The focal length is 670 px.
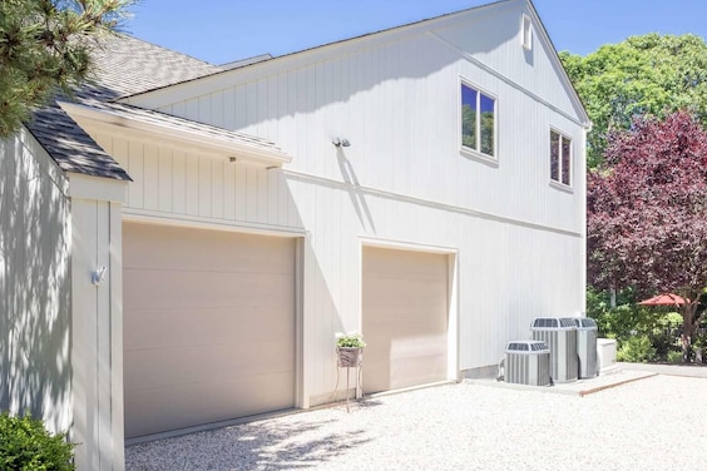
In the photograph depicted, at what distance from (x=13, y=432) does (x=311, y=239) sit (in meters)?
4.85

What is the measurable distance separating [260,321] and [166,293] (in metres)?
1.39

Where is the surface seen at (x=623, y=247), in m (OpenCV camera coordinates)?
(6.15, 0.27, 15.08)

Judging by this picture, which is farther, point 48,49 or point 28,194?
point 28,194

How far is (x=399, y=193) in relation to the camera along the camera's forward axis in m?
10.3

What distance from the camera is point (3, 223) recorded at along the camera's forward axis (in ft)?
18.7

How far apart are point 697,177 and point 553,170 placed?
3103mm

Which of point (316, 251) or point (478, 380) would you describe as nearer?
point (316, 251)

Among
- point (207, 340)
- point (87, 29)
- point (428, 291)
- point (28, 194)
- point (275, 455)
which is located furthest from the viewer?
point (428, 291)

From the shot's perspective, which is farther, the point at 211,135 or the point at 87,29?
the point at 211,135

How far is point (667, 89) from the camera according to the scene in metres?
28.5

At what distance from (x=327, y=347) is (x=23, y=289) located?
4.31 meters

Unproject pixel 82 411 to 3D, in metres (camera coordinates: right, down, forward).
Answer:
(-1.91, 1.24, 4.76)

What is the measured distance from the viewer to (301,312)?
27.9 feet

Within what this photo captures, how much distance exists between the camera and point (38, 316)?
201 inches

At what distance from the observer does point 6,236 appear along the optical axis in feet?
18.5

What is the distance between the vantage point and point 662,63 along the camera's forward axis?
98.0 feet

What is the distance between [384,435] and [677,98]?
24736 mm

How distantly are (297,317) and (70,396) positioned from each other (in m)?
4.02

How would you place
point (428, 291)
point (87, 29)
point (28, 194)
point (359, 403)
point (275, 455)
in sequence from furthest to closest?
point (428, 291)
point (359, 403)
point (275, 455)
point (28, 194)
point (87, 29)

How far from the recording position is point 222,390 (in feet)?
25.1

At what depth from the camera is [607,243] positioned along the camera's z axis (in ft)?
50.7

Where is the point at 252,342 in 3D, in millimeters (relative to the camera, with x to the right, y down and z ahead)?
(-1208, 1285, 8040)
